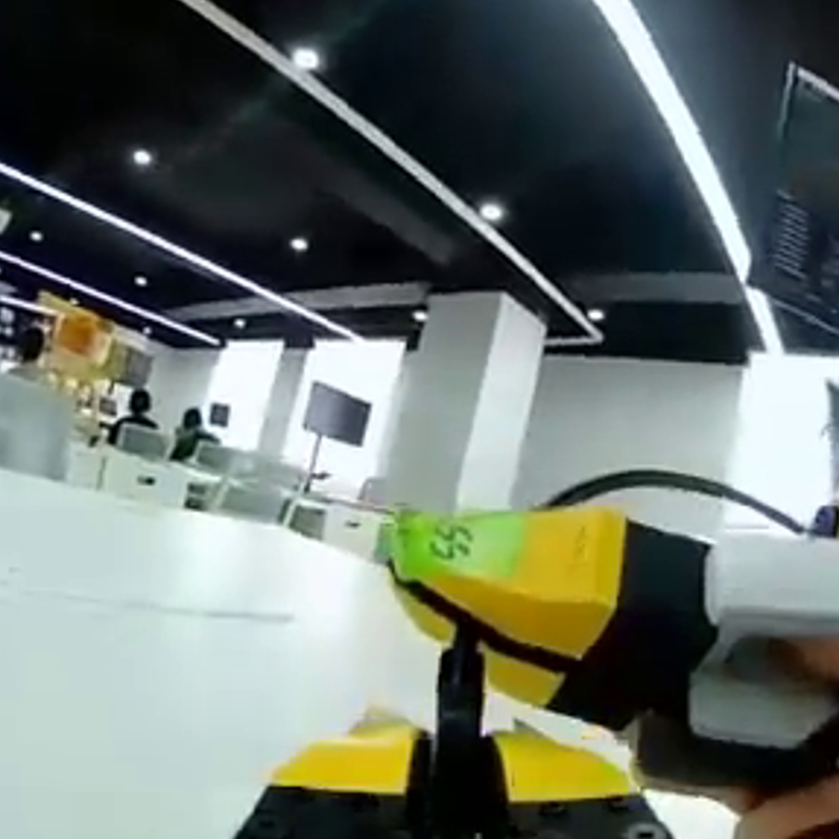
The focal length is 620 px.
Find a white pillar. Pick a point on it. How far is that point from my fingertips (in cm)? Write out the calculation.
Where the fingertips would meet: pixel (428, 666), depth ≈ 12.4 cm
White pillar: pixel (469, 381), depth ≈ 450.8 cm
Ahead = object depth − fingertip depth = 450.8 − 12.4 = 438.4 cm
Right of the fingertips ≈ 21.4 cm
Down from the fingertips ≈ -39.9 cm
Straight-line distance = √(ahead² + right² + down²) = √(438.4² + 21.4² + (-39.9)²) = 440.7 cm
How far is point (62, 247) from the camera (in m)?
5.482
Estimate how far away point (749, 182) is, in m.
2.829
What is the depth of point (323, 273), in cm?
546.2
